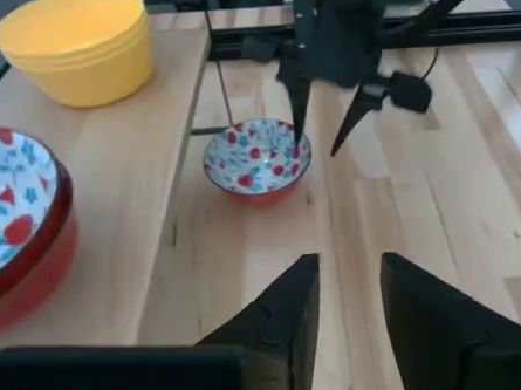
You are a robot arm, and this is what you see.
camera fixed. does the plain yellow mini bowl @ 73,38 move left or right to get centred horizontally?
right
Should the gripper translate right or left in the image frame to decrease separation from the top patterned bowl @ 0,175?
left
So if the arm pushes the gripper 5 cm forward, do the fingertips end up past the top patterned bowl @ 0,175 or not? True or false?
false
